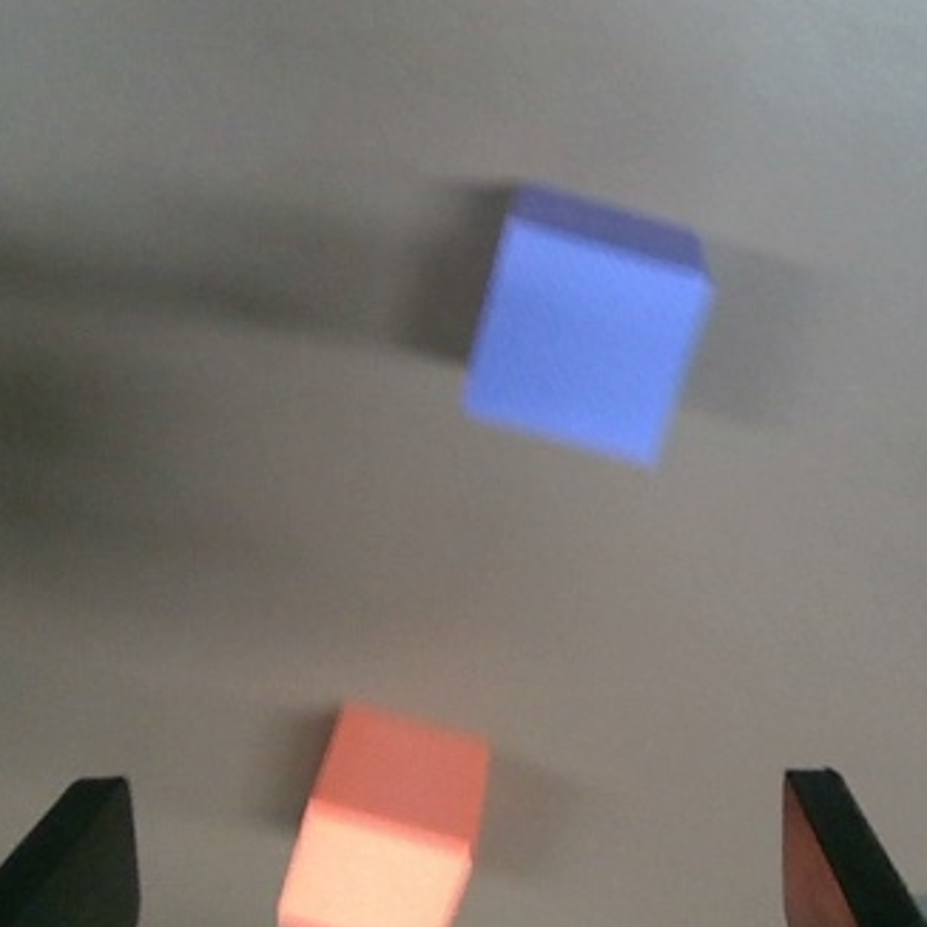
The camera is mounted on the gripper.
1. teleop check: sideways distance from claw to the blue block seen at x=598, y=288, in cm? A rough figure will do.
3 cm right.
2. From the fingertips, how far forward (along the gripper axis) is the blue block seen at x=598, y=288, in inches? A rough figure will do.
6 in.
